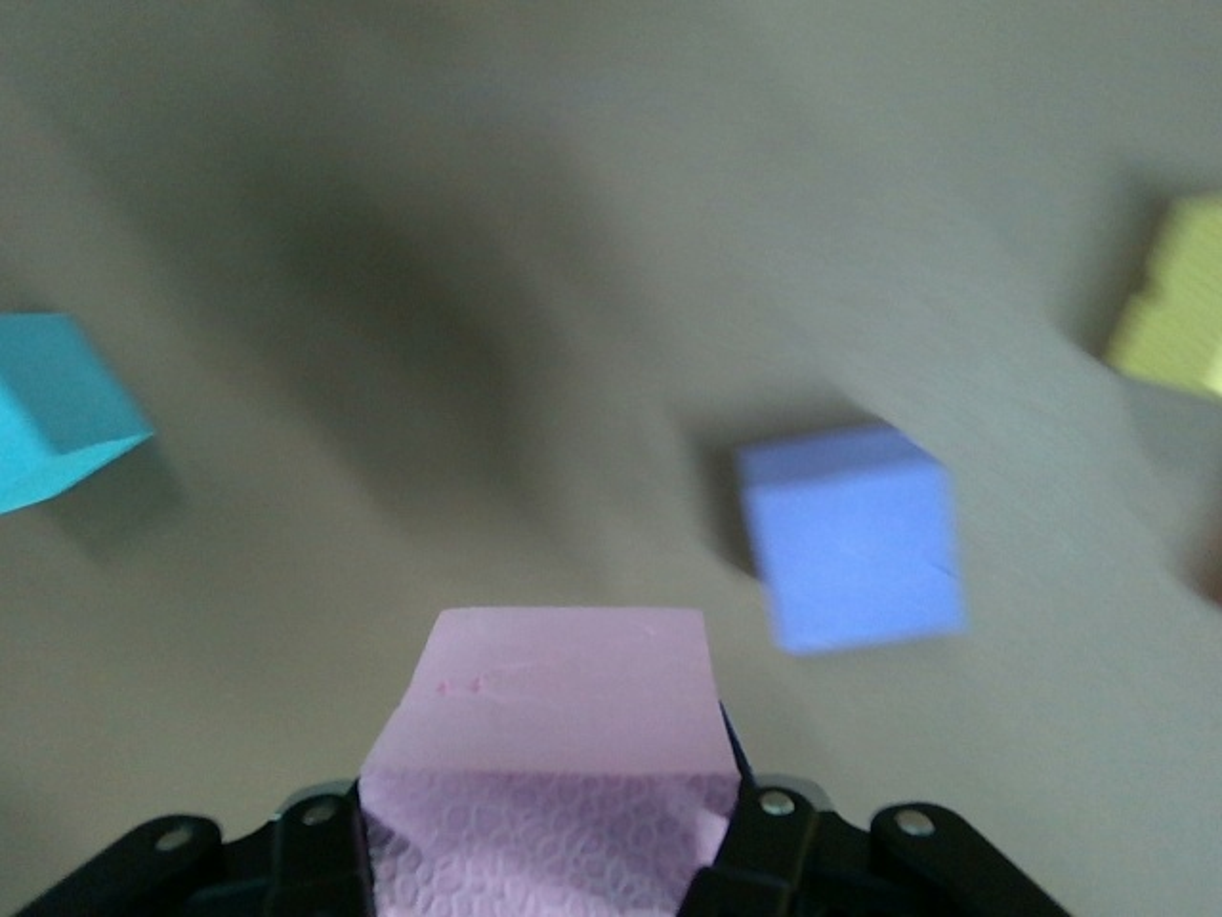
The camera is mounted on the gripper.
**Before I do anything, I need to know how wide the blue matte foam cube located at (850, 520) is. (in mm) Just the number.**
61

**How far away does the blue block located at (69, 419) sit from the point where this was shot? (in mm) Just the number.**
290

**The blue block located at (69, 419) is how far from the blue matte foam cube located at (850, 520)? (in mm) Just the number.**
298

